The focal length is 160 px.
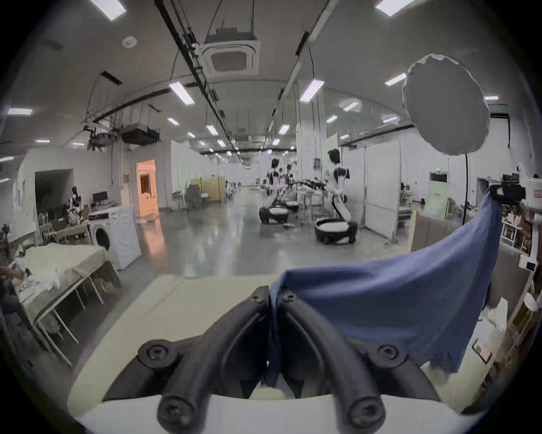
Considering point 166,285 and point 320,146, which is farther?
point 320,146

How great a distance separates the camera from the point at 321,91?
4976 millimetres

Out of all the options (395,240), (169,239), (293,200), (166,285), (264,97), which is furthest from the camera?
(264,97)

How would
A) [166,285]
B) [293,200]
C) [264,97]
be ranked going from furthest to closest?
[264,97] → [293,200] → [166,285]

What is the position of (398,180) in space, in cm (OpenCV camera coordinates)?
(215.7, -63.5, 211.4)

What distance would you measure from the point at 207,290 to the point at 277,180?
10.340 feet

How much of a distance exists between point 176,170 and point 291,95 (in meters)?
5.869

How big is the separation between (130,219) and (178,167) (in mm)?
5120

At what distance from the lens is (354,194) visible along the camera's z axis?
11.573 feet

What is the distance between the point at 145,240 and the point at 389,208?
16.475ft

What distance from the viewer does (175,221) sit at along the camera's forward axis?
177.14 inches

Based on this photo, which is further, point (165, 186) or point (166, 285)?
point (165, 186)

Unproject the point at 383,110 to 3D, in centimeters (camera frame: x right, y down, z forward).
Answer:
(586.4, -564.0, 579.7)

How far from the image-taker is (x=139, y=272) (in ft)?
5.451

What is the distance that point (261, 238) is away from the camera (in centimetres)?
304.0

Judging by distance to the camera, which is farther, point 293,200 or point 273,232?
point 293,200

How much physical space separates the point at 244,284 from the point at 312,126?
6103 millimetres

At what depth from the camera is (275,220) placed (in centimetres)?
380.9

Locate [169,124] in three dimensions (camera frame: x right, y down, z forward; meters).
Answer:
(-4.878, -4.466, 5.810)

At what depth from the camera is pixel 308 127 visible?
17.508 feet

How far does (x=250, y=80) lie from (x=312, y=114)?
2.774 m

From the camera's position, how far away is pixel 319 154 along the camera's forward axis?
556.8cm

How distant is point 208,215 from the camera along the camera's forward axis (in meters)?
5.119
